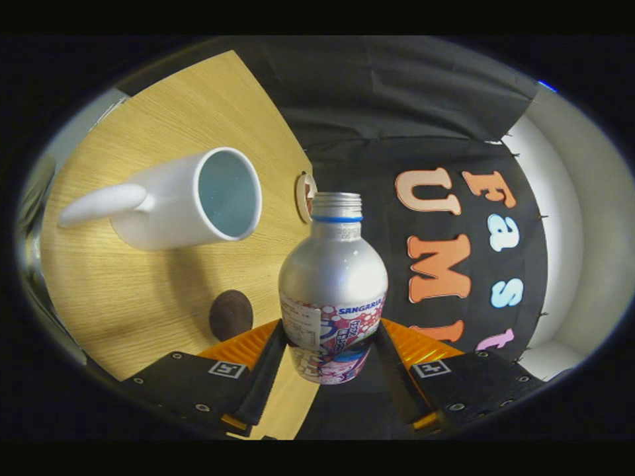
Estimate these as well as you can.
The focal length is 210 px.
Depth of point column 352, row 313 from the viewer (mm)?
106
How far back from the lens is point column 434, row 370 (mm)?
62
What's the distance to the uncapped bottle at column 333, row 284 from the camera position (mm)?
103
